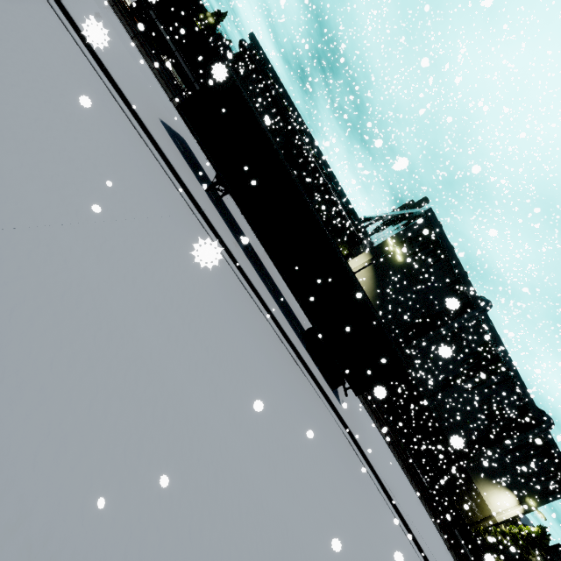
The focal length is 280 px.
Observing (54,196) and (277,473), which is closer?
(54,196)

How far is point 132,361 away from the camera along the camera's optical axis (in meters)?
3.94

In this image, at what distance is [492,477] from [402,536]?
37.0 m

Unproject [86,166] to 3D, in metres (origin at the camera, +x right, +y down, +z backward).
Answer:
(-3.86, -2.27, -5.58)

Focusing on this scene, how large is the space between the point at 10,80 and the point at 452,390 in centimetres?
4245

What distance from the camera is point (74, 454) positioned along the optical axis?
2.69 meters

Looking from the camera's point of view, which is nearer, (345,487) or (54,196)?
(54,196)

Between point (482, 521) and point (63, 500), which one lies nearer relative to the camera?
point (63, 500)

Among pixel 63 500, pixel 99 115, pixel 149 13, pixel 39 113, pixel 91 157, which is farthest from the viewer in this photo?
pixel 149 13

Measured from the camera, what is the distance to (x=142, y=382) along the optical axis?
12.8 ft

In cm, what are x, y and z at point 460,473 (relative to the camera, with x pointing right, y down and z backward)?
(2368, 2541, -3688)

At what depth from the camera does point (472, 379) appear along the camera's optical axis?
111ft

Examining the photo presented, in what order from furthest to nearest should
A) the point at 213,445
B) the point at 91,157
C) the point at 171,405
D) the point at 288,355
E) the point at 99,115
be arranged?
the point at 288,355 → the point at 99,115 → the point at 91,157 → the point at 213,445 → the point at 171,405

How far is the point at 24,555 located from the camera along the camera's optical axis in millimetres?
2059

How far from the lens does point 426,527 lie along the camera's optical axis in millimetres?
16203

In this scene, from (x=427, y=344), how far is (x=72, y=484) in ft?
122

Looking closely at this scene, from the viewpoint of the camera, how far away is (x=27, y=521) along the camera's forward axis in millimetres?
2166

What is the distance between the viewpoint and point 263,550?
423 cm

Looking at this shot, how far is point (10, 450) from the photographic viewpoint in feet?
7.55

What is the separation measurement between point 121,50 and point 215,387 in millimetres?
15676

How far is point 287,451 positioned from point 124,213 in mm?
6508

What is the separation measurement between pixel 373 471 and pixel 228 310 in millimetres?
10531

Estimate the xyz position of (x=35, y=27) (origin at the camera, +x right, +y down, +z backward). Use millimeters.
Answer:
(-6029, -6223, -6902)
